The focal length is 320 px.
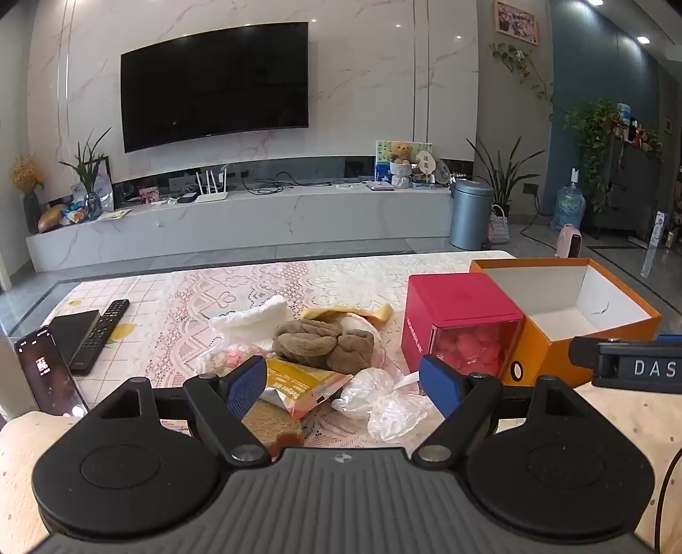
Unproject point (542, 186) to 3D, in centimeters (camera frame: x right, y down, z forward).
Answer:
(169.3, -84.6, 222.2)

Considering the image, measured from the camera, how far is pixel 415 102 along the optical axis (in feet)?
5.902

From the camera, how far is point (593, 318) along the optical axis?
480mm

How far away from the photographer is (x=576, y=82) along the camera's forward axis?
5.672ft

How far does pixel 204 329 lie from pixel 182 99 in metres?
1.705

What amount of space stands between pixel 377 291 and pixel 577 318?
41.5cm

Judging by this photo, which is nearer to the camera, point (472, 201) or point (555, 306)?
point (555, 306)

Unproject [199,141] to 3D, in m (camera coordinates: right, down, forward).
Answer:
(-0.897, -0.907, 1.710)

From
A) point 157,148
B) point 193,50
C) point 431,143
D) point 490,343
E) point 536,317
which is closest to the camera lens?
point 490,343

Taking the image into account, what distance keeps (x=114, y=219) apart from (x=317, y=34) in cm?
170.0

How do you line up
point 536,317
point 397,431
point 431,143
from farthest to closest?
1. point 431,143
2. point 536,317
3. point 397,431

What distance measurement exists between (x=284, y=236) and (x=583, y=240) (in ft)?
7.820

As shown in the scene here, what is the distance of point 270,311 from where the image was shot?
17.87 inches

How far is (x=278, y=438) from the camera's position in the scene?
0.295 meters

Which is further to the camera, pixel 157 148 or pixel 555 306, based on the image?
pixel 157 148

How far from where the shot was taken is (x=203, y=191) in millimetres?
1817

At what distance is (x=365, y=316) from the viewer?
1.611 ft

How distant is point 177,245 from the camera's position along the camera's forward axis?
1.755 meters

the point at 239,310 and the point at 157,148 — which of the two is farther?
the point at 157,148

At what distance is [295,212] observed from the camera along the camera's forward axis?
1795 mm

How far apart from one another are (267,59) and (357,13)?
2.180 ft

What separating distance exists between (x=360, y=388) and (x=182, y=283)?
484mm

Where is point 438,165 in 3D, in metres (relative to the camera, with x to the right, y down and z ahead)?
(0.653, -0.813, 1.989)
